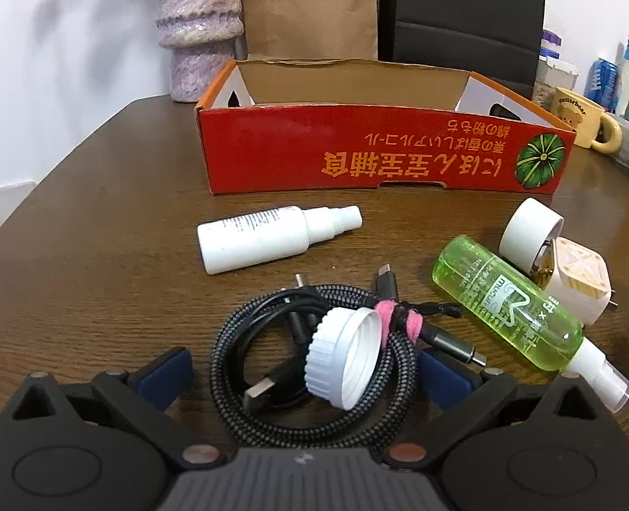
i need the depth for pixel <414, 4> Roughly 395 mm
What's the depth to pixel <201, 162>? Roughly 316 mm
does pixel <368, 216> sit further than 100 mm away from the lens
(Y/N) Y
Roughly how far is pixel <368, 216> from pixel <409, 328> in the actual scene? Roughly 119 mm
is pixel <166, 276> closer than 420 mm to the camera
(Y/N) Y
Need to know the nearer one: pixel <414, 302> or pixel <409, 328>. Pixel <409, 328>
